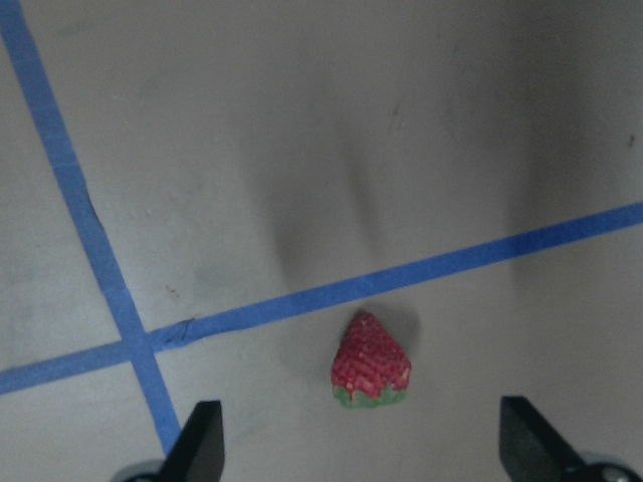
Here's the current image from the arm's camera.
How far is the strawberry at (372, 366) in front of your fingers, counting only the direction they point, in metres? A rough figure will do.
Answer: Approximately 0.02 m.
